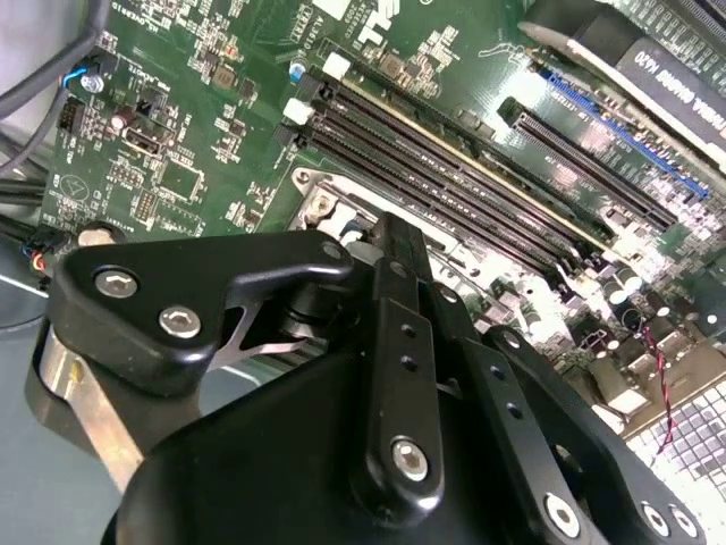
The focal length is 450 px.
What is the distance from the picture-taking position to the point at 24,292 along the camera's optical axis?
0.218m

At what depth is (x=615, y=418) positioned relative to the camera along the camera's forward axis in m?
0.236

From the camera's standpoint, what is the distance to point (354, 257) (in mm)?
124

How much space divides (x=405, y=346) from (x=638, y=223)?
0.167m

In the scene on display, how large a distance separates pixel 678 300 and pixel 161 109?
25.8cm

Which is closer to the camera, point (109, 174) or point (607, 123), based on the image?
point (607, 123)

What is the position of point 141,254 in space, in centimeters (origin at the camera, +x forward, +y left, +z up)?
(8.1, 4.0, 0.3)

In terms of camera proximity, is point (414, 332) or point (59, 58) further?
point (59, 58)

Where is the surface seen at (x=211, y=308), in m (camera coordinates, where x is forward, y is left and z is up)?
(0.078, 0.026, -0.007)

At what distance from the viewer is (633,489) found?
0.260 feet

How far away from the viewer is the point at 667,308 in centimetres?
21.7

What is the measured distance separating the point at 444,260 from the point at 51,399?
0.543ft

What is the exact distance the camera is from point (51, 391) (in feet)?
0.256

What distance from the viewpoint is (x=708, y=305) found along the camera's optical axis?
21.9cm

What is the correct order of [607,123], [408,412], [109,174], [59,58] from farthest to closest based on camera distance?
[109,174], [607,123], [59,58], [408,412]

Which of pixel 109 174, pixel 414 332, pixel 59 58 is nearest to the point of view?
pixel 414 332

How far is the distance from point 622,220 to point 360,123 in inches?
4.94

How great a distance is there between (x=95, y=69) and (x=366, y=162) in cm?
10.4

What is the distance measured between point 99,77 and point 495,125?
15.5 centimetres

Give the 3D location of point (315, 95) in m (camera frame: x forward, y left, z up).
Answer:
(0.160, 0.016, 0.062)

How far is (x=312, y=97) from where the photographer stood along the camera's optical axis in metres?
0.160

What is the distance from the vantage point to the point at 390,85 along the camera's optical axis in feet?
0.547

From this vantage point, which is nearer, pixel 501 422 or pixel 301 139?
pixel 501 422
